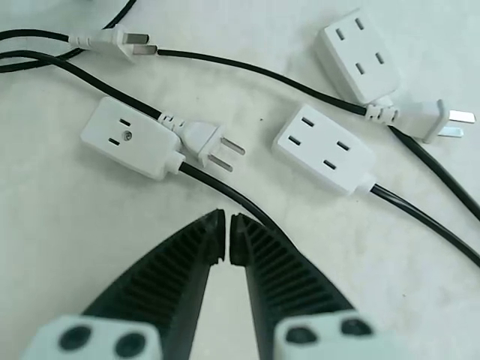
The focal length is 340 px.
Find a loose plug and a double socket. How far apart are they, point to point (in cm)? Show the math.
Loose plug: at (200, 142), depth ≈ 19.2 cm
Double socket: at (324, 149), depth ≈ 17.7 cm
Gap in the image plane ≈ 6.7 cm
Depth gap = 19.2 - 17.7 = 1.5 cm
Straight-line distance = sqrt(gap in the image plane^2 + depth gap^2) = sqrt(6.7^2 + 1.5^2) = 6.9 cm
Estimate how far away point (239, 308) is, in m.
0.18
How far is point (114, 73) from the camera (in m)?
0.21
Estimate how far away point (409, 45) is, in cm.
20.7
